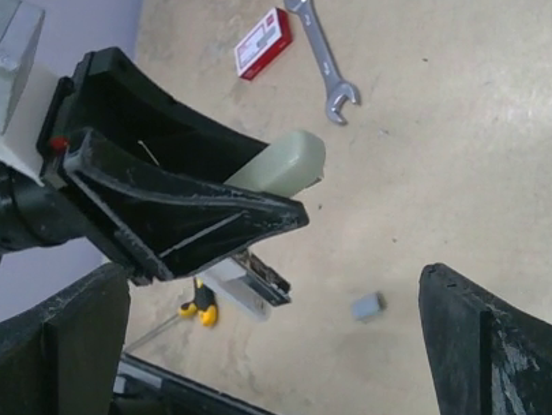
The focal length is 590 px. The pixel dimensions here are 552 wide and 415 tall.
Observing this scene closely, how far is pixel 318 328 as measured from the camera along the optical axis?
0.470 meters

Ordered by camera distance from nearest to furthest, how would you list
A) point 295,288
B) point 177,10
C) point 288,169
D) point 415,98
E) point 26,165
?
1. point 26,165
2. point 288,169
3. point 415,98
4. point 295,288
5. point 177,10

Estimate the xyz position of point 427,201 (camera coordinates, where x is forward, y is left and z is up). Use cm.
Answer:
(41.0, -10.5, 0.4)

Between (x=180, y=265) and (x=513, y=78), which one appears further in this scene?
(x=513, y=78)

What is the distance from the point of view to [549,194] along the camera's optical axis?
0.343m

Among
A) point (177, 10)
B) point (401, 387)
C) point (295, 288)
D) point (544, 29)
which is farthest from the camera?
point (177, 10)

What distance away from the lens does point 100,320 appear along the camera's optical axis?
0.414 feet

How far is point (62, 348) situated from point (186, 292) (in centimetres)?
53.2

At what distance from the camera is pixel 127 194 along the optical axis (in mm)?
263

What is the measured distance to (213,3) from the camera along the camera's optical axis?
0.690 m

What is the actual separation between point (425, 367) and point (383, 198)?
125mm

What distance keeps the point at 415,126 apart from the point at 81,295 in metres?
0.350

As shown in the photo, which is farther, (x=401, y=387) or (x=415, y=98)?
(x=415, y=98)

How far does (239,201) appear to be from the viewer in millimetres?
291

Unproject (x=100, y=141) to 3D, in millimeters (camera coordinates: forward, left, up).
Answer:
(258, 76, 29)

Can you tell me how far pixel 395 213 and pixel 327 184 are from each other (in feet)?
0.256

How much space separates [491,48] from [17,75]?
0.298 metres

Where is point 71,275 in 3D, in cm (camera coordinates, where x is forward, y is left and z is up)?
(82.8, 28.6, -9.4)

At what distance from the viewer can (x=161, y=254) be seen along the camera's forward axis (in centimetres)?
30.2

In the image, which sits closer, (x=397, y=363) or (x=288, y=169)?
(x=288, y=169)

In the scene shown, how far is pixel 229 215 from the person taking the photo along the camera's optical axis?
11.73 inches

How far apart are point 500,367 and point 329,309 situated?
37.3 centimetres

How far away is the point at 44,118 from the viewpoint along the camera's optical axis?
266 mm
